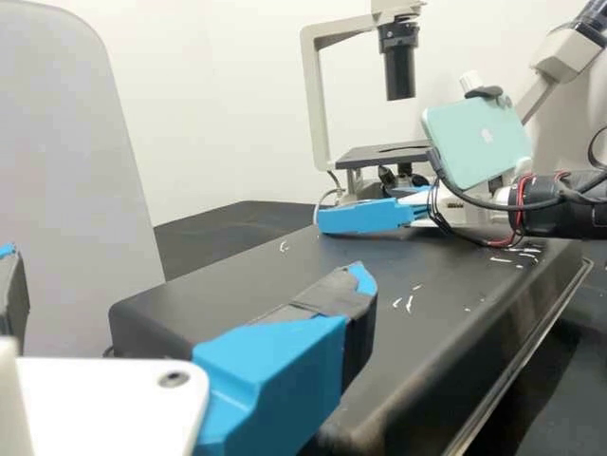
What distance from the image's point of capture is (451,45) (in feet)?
2.478

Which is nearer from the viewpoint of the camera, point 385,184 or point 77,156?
point 77,156

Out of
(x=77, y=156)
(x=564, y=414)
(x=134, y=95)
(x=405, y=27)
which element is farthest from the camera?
(x=134, y=95)

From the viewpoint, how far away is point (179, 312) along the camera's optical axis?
0.997 feet

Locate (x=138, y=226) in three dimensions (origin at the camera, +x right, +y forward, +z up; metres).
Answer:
(-0.147, 0.386, 0.003)

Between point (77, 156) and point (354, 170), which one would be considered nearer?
point (77, 156)

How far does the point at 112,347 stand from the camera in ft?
1.172

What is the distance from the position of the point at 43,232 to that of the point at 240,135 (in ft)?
2.884

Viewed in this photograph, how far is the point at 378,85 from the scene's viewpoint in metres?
0.864

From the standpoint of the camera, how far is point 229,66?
3.686 feet

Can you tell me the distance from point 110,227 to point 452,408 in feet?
0.977

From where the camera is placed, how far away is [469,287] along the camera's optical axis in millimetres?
279

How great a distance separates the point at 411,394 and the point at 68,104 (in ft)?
1.065

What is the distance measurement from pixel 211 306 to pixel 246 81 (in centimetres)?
91.2

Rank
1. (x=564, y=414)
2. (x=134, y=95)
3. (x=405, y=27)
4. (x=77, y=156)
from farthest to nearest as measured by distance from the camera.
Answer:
(x=134, y=95) > (x=405, y=27) > (x=77, y=156) > (x=564, y=414)

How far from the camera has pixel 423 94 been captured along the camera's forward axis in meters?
0.809

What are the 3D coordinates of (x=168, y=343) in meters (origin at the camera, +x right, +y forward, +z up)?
(-0.085, 0.274, -0.073)

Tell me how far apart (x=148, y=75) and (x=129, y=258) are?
799 mm

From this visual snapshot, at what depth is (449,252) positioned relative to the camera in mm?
342

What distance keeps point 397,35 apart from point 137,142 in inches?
27.45

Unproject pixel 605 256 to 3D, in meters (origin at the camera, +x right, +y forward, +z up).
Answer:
(0.363, 0.515, -0.033)

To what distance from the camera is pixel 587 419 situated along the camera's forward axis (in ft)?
0.884
